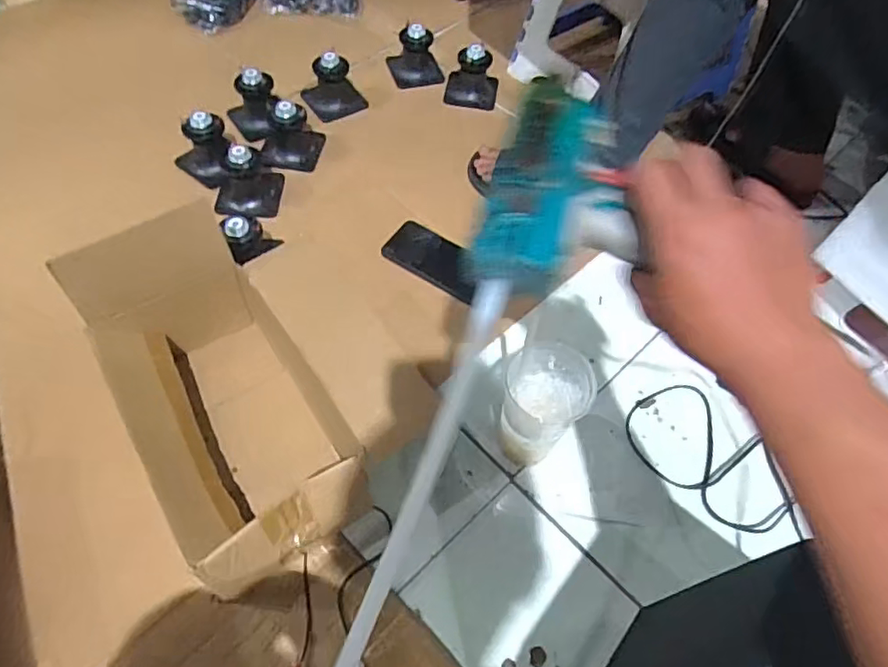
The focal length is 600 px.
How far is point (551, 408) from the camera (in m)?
0.646
